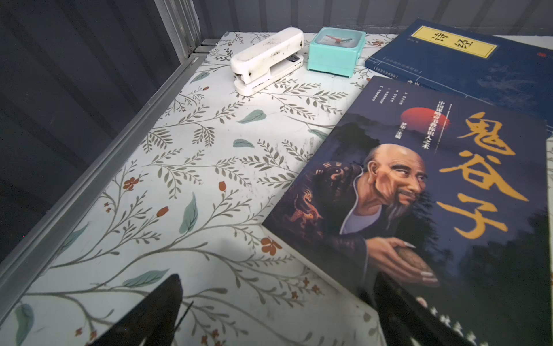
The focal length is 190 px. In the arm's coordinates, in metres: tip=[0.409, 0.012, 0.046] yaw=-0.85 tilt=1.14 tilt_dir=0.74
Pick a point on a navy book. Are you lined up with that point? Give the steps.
Navy book: pixel (415, 198)
Where the gripper would land if lowered vertically: (279, 294)
Gap right in the image ≈ 0.097 m
Gap up in the image ≈ 0.049 m
Image right, in the arm's axes = (cos(yaw), sin(yaw)) = (cos(-0.85), sin(-0.85)) = (0.660, -0.751)
Image up, in the arm's axes = (-sin(yaw), cos(yaw)) = (0.751, 0.660)
Move = gap right × image right + gap up × image up = 0.097 × (0.660, -0.751) + 0.049 × (0.751, 0.660) = (0.101, -0.041) m
Goal = tip + move = (0.409, 0.012) + (0.101, -0.041) = (0.510, -0.029) m
Distance to move = √(0.101² + (-0.041)²) = 0.109 m
Lined up (within 0.02 m)? 0.109 ≥ 0.02, so no
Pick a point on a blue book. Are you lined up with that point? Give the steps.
Blue book: pixel (494, 70)
Where the gripper would land if lowered vertically: (279, 294)
Gap right in the image ≈ 0.248 m
Gap up in the image ≈ 0.199 m
Image right, in the arm's axes = (cos(yaw), sin(yaw)) = (cos(-0.85), sin(-0.85)) = (0.660, -0.751)
Image up, in the arm's axes = (-sin(yaw), cos(yaw)) = (0.751, 0.660)
Move = gap right × image right + gap up × image up = 0.248 × (0.660, -0.751) + 0.199 × (0.751, 0.660) = (0.313, -0.055) m
Goal = tip + move = (0.409, 0.012) + (0.313, -0.055) = (0.722, -0.043) m
Distance to move = √(0.313² + (-0.055)²) = 0.318 m
Lined up (within 0.02 m)? 0.318 ≥ 0.02, so no
